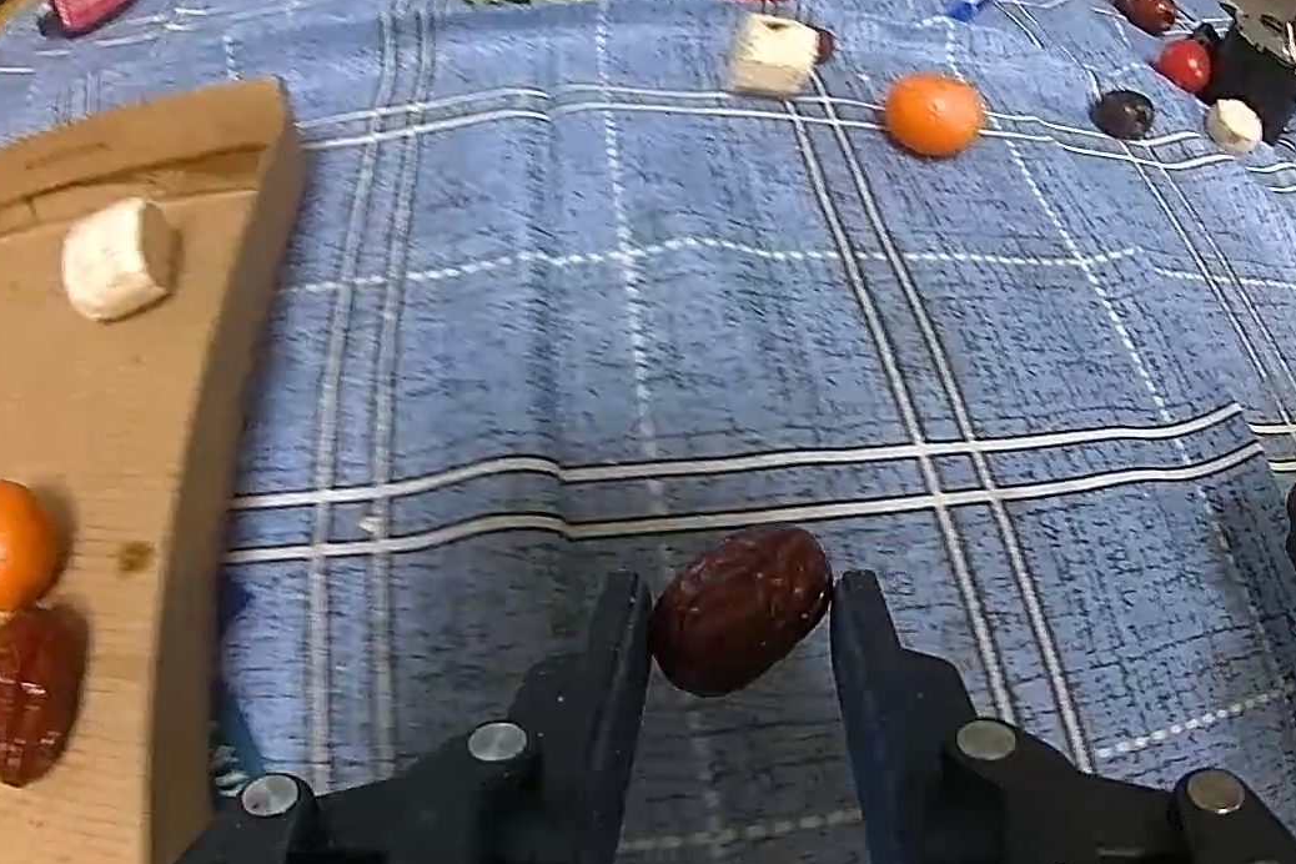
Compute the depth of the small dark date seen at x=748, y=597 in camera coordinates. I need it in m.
Approximately 0.109 m.
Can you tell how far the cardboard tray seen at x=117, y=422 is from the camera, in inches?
About 6.3 in.
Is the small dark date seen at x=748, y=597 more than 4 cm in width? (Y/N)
N
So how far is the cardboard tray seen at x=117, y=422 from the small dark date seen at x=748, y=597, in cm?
Close to 18.3 cm.
